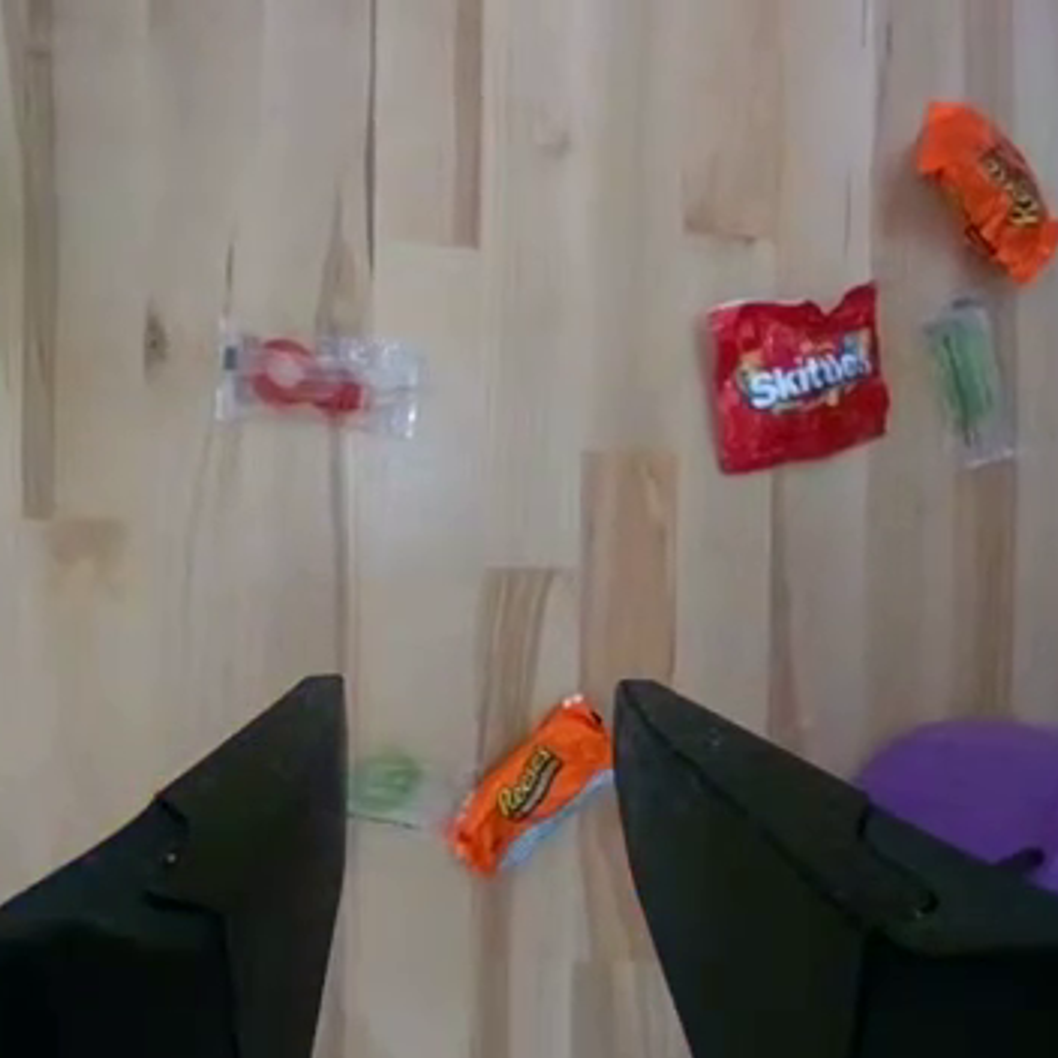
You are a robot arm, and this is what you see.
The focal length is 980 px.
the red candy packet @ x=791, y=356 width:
7 cm
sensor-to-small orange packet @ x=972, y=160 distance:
41 cm
